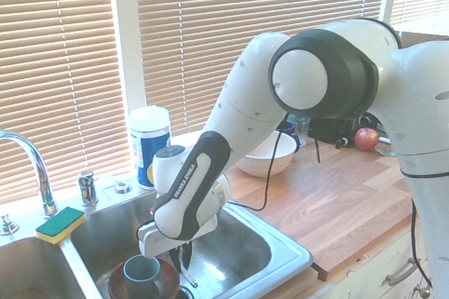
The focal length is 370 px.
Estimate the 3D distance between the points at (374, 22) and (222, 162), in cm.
28.4
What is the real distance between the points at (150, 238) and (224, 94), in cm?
41.1
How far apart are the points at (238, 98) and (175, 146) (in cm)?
27.8
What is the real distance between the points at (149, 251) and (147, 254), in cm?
1.0
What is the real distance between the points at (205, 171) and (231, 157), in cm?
4.9
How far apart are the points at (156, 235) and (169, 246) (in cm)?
5.5
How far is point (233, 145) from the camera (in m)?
0.584
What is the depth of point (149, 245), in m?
0.839
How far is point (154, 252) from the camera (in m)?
0.853
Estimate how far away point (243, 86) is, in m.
0.545
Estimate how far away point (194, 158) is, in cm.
61.2
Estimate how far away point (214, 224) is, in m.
0.908
